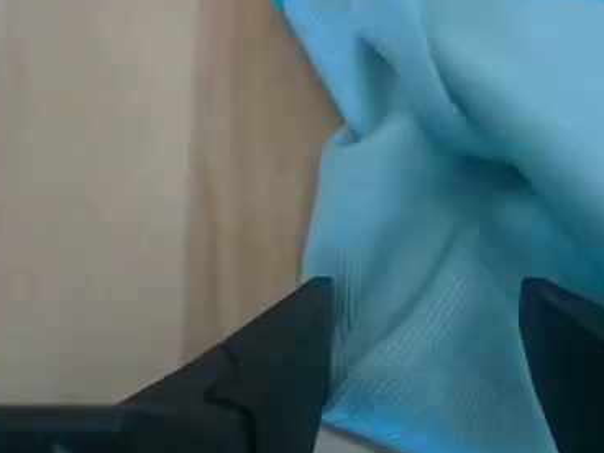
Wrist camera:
Checking the surface at (189, 137) against the surface at (104, 442), the farther from the camera turns out to be the surface at (189, 137).
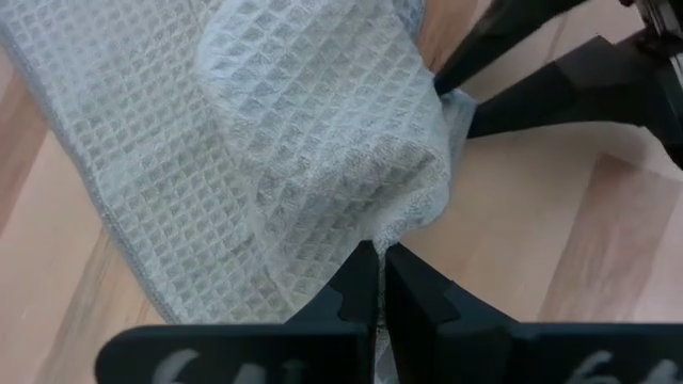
Checking the surface at (586, 347) against the surface at (382, 35), the farther from the camera turns out to be the surface at (382, 35).
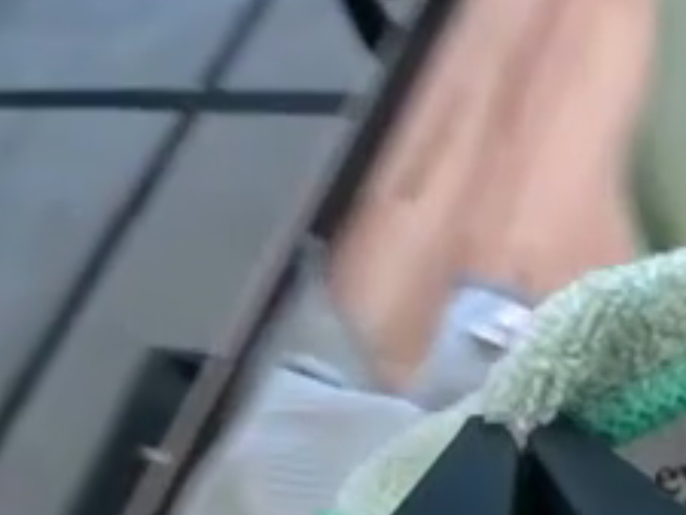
Checking the surface at (492, 507) against the surface at (59, 190), the farther from the camera turns out to be the surface at (59, 190).
